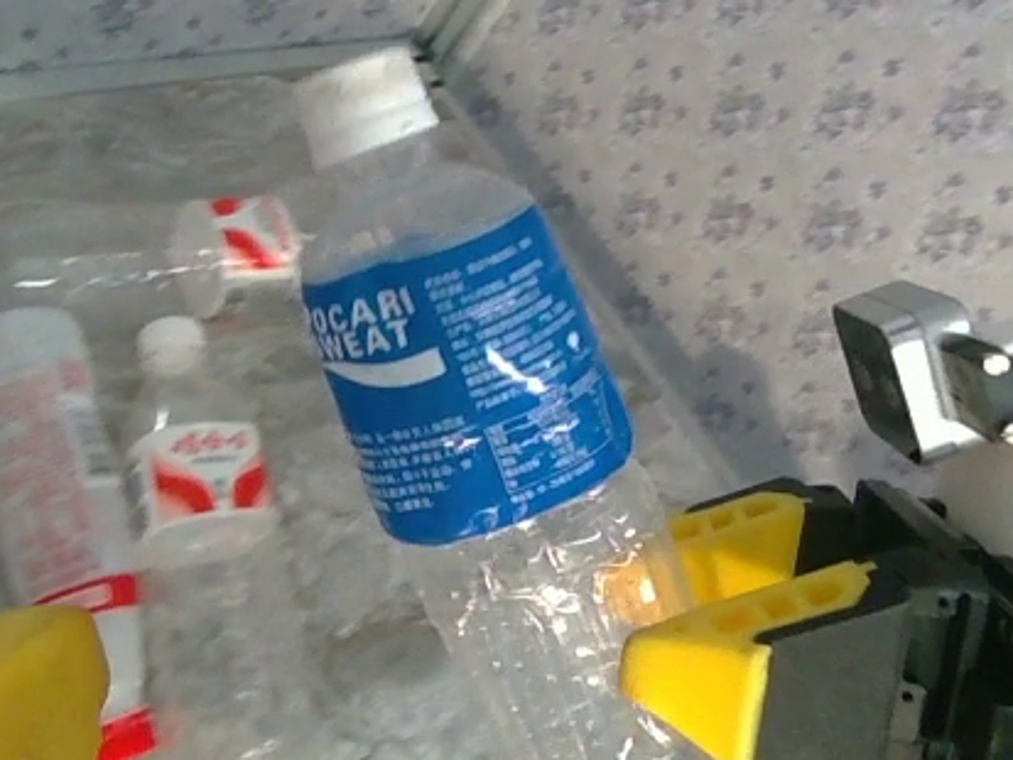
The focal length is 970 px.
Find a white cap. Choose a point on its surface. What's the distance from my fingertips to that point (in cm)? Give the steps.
Where the fingertips would meet: at (572, 655), depth ~ 9.3 cm
White cap: at (364, 106), depth ~ 21.8 cm
Ahead = object depth - fingertip depth = 21.8 - 9.3 = 12.5 cm
Right of the fingertips ~ -4.5 cm
Down from the fingertips ~ -7.7 cm
Total distance = sqrt(ahead**2 + right**2 + down**2) = sqrt(12.5**2 + (-4.5)**2 + (-7.7)**2) = 15.4 cm
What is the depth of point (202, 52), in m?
0.713
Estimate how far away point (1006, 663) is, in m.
0.229
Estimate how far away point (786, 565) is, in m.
0.286
